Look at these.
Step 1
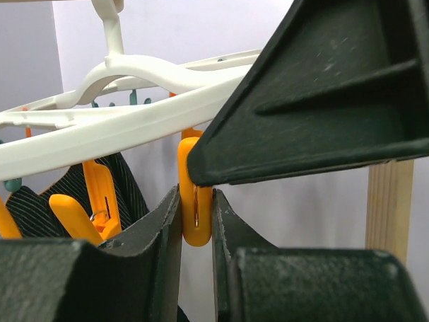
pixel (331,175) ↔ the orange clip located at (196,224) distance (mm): 345
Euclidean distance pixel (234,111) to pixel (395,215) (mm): 253
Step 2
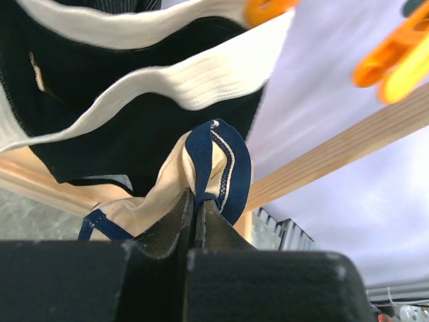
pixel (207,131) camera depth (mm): 137
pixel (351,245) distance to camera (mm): 678
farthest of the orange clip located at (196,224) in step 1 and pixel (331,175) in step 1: pixel (331,175) in step 1
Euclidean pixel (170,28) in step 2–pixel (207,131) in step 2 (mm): 51
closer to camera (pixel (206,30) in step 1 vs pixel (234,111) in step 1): pixel (234,111) in step 1
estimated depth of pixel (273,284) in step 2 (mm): 31
